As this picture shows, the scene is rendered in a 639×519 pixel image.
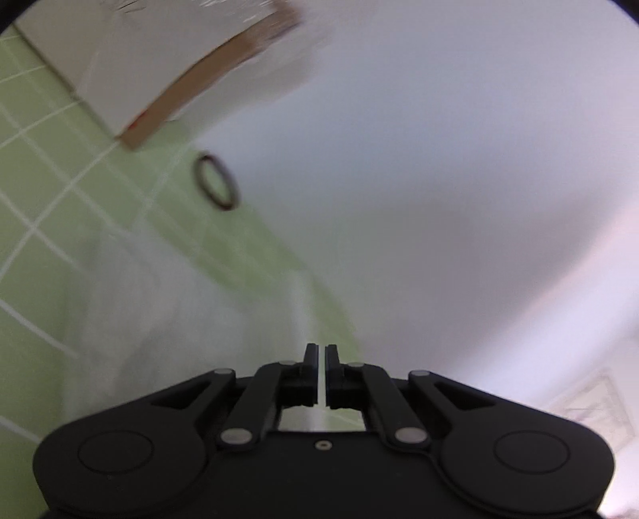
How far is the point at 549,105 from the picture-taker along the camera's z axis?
0.33m

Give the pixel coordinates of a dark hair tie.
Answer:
(217, 187)

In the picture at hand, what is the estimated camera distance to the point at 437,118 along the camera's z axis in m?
0.36

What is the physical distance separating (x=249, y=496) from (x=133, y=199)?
0.782 feet

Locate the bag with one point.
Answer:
[168,319]

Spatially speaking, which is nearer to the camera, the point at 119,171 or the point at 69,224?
the point at 69,224

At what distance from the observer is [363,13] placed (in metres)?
0.24

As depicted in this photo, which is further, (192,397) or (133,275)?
(133,275)

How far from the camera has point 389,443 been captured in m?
0.05

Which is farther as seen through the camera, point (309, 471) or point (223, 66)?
point (223, 66)

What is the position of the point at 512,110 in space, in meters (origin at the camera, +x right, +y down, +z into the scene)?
(0.297, -0.246, 0.349)

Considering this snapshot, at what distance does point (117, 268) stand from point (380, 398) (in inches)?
7.10

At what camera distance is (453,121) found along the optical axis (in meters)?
0.36

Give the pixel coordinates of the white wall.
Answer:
(439, 160)

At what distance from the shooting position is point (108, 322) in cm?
14.0

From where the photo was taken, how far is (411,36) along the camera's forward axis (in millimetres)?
268

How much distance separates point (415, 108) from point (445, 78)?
6.4 cm

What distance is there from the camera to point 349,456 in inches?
2.01

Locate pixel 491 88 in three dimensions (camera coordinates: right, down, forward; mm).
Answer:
(243, -261, 324)

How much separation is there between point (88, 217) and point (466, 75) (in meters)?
0.45
